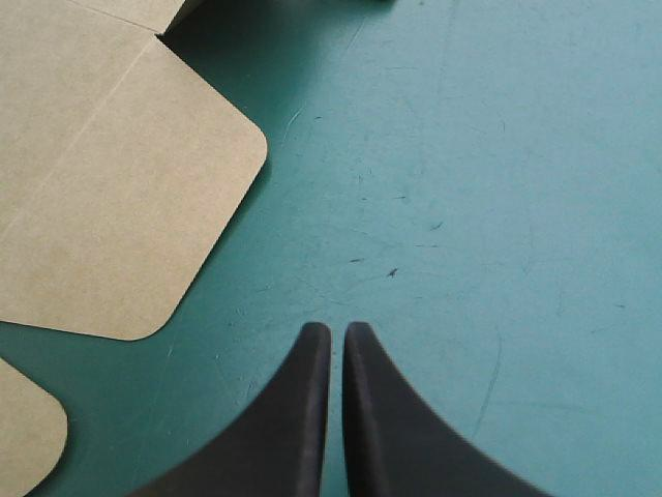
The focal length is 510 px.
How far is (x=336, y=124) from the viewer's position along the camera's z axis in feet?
0.937

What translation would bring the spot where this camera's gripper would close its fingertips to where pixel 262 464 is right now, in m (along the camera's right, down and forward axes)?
(-0.010, -0.002, -0.057)

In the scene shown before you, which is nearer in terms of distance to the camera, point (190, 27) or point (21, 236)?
point (21, 236)

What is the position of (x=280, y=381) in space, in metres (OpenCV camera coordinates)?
(-0.009, 0.028, 0.090)

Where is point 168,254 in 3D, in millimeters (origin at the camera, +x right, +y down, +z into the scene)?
(-79, 15, 251)

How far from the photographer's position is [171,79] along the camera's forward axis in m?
0.291

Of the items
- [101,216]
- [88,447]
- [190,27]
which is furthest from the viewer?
[190,27]

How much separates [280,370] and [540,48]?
280mm

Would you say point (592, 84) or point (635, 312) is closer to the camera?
point (635, 312)

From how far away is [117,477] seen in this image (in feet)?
0.691

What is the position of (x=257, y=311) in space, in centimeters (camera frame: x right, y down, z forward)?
(-3.4, 4.1, 24.0)

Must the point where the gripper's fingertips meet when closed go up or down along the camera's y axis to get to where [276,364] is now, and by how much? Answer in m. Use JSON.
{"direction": "down", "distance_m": 0.031}

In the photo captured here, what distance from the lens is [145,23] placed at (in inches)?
12.27

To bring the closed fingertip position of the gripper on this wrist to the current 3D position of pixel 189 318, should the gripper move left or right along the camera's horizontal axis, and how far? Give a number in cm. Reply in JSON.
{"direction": "left", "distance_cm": 6.7}

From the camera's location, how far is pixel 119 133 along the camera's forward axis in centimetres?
27.9

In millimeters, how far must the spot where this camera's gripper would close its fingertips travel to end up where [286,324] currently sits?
117

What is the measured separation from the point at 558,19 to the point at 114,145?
269mm

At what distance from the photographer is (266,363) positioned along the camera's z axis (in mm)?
229

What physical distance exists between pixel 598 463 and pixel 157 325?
0.644ft

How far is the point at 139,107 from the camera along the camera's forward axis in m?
0.285

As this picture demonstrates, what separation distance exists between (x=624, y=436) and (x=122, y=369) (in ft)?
0.706

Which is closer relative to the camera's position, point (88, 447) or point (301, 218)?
point (88, 447)

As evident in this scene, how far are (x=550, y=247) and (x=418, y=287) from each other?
68 mm

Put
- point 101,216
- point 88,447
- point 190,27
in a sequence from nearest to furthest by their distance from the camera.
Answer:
point 88,447 → point 101,216 → point 190,27

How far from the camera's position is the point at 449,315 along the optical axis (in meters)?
0.236

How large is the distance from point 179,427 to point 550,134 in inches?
9.23

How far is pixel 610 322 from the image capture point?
232 mm
